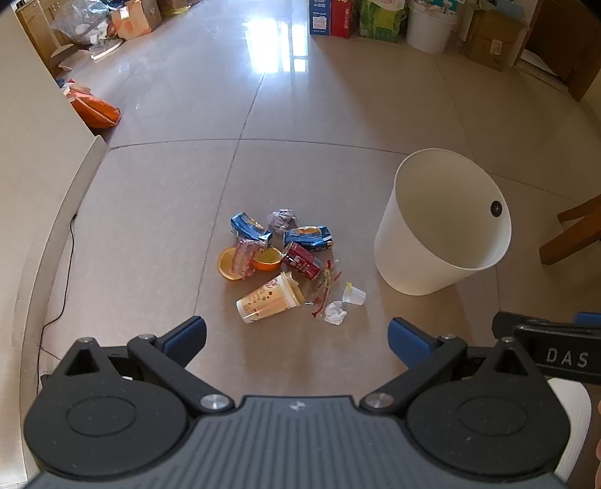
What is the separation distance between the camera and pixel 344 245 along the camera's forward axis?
0.672 meters

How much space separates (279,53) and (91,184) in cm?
96.5

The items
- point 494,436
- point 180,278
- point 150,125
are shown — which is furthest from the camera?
point 150,125

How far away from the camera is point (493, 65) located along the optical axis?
3.740 feet

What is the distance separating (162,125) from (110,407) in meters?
1.081

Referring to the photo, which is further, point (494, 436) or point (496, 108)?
point (496, 108)

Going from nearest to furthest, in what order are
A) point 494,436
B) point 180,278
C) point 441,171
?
point 494,436
point 441,171
point 180,278

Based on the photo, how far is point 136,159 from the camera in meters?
0.823

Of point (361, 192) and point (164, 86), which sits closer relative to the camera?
point (361, 192)

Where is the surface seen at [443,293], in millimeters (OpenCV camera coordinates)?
(336, 110, 619)

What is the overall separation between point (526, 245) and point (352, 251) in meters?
0.557

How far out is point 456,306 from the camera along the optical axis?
1.978 ft

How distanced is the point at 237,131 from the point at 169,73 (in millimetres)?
670

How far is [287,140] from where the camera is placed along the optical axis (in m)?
0.817

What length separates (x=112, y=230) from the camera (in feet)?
2.334

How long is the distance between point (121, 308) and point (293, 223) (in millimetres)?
505

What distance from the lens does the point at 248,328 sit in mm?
599

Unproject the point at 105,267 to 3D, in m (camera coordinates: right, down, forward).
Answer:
(-0.563, 0.055, 0.665)

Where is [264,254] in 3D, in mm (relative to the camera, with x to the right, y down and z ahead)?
(-87, 15, 633)

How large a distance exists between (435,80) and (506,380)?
130.5 cm

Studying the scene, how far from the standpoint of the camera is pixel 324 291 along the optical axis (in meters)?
0.620

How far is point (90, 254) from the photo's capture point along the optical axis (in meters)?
0.683
